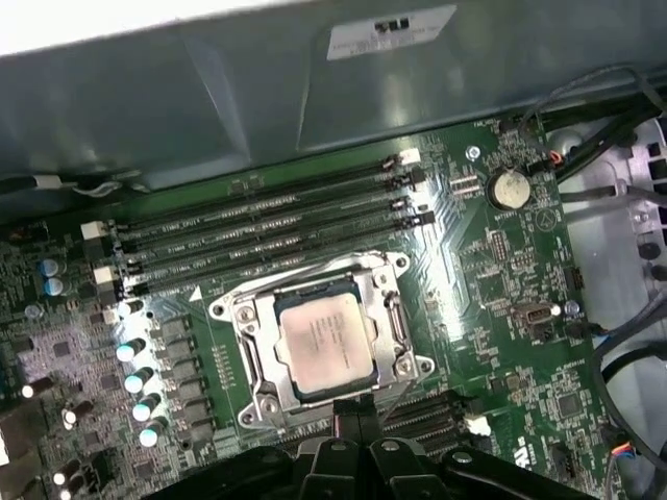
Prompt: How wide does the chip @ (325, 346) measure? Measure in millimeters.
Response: 44 millimeters.

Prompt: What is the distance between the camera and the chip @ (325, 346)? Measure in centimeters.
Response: 20.1 centimeters.

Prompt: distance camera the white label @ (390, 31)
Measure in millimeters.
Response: 99 millimeters.

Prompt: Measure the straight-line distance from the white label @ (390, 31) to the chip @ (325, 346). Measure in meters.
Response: 0.142 meters.

